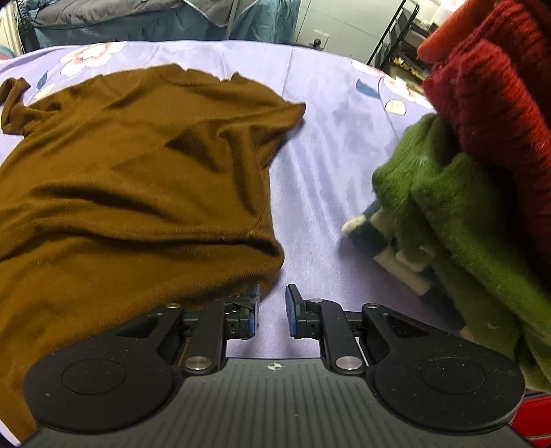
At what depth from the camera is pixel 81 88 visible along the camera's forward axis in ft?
0.925

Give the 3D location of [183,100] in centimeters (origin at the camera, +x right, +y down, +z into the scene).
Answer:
(-11.7, -16.7, 29.0)

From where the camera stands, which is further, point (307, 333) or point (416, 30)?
point (416, 30)

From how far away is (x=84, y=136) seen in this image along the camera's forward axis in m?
0.232

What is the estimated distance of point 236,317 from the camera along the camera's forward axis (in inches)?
3.56

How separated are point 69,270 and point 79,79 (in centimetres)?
42.6

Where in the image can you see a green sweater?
(454, 214)

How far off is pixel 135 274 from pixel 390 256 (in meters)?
0.200

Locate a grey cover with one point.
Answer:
[120, 13]

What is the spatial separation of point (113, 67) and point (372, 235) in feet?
1.765

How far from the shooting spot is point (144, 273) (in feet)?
0.599

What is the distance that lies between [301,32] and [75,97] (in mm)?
1243

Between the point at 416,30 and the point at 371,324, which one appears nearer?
the point at 371,324

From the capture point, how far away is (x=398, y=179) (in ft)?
0.494

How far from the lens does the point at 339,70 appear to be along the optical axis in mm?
368

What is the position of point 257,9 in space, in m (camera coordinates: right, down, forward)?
(-0.051, -0.726, 0.615)

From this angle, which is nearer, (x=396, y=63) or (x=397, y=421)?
(x=397, y=421)

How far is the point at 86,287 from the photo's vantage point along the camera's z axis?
16.7 centimetres

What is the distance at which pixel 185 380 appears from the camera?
0.050 metres

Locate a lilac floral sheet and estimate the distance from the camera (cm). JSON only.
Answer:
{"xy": [330, 165], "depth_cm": 27.1}
